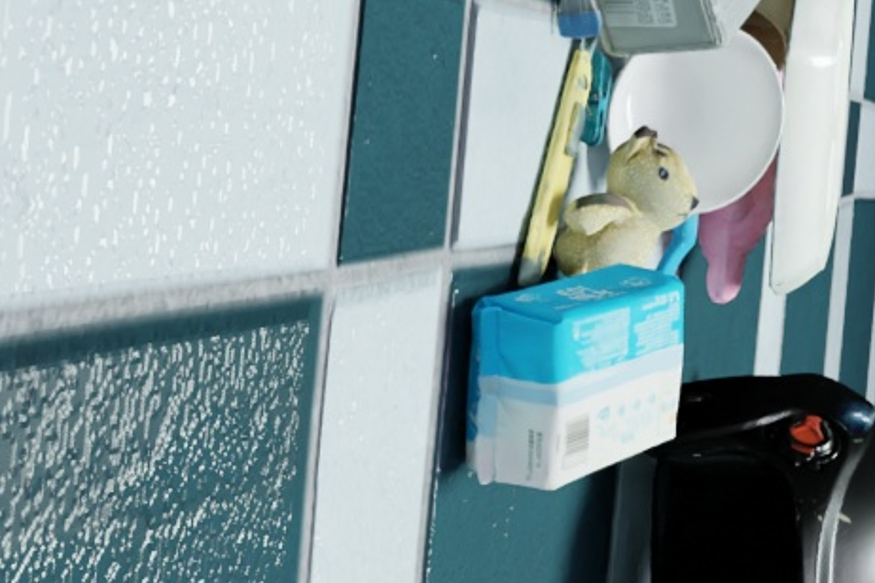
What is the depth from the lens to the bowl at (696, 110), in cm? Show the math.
Edges: (699, 51), (699, 212)
Real size across the view ≈ 10.0 cm
Apparent size = 212 − 51 = 161 px
Focal length ≈ 1740 px
Distance = focal length × real size ÷ apparent size = 1740 × 10.0 ÷ 161 = 108.1 cm
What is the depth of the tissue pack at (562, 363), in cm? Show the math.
Edges: (562, 277), (560, 487)
Real size across the view ≈ 10.7 cm
Apparent size = √((562 − 560)² + (487 − 277)²) = 210 px
Distance = focal length × real size ÷ apparent size = 1740 × 10.7 ÷ 210 = 88.7 cm
